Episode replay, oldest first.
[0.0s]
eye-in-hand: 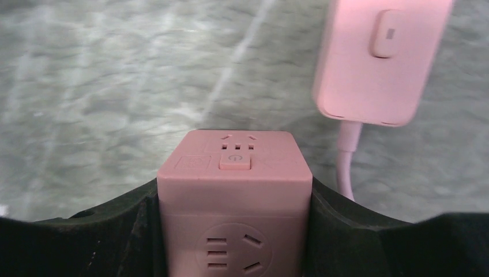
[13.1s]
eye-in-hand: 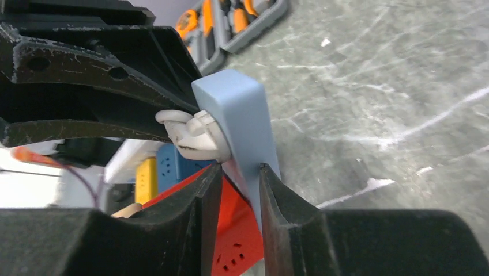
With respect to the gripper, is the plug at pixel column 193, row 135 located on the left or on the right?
left
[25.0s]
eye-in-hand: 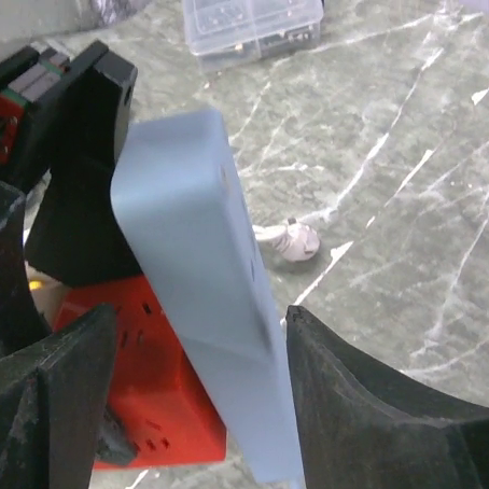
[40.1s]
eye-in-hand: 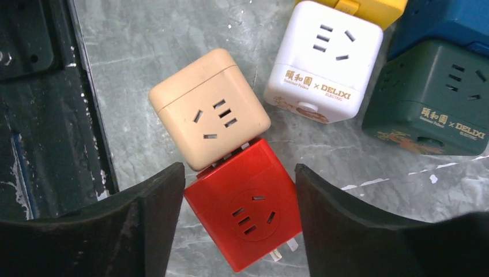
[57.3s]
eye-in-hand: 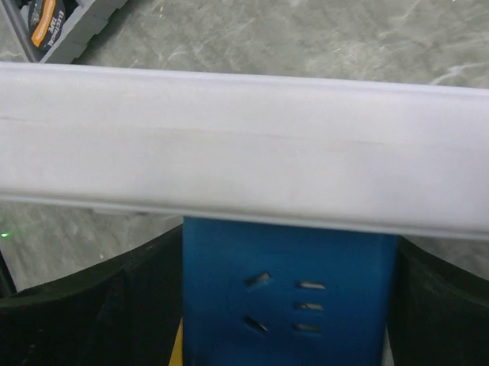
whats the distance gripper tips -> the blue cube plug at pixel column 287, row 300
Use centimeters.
5.8
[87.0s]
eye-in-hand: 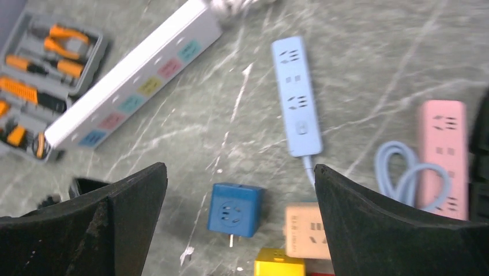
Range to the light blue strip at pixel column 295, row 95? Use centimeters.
35.0
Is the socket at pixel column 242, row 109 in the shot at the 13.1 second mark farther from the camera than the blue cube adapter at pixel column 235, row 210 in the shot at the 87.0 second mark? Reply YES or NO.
NO
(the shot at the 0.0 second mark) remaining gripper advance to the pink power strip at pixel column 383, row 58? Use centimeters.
1.0
